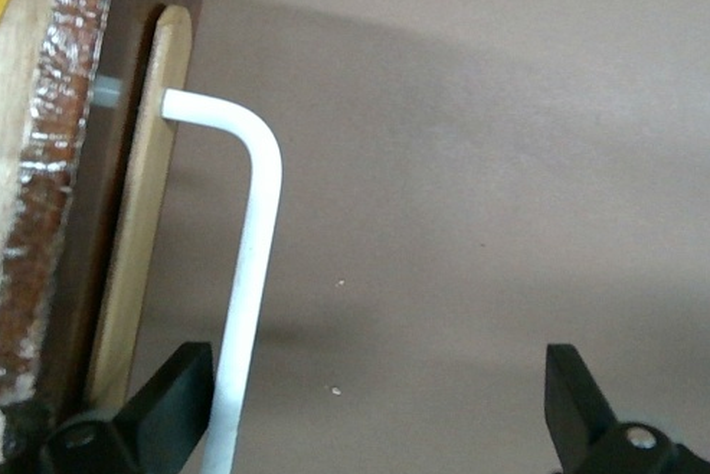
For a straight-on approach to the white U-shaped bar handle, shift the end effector 4.5 cm left and 7.8 cm up.
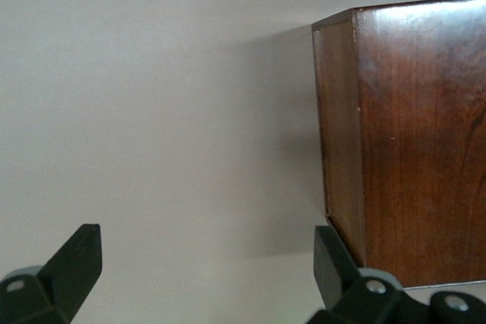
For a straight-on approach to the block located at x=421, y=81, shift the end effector 22.6 cm right and 7.1 cm up.
